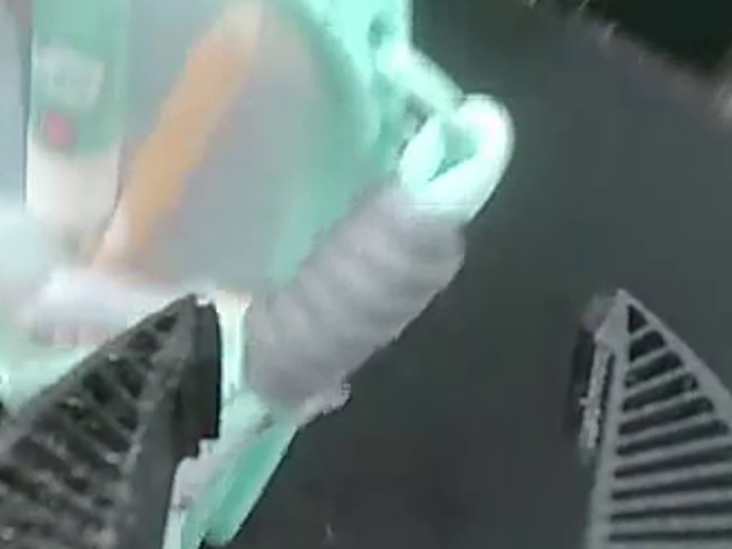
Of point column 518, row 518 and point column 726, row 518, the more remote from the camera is point column 518, row 518.
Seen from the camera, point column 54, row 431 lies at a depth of 10.3 cm.
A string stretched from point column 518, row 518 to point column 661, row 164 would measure 17.1 cm.
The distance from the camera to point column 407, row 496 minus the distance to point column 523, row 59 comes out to -13.1 cm.
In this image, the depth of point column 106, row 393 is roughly 11.1 cm.
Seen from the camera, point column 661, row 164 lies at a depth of 40.1 cm.
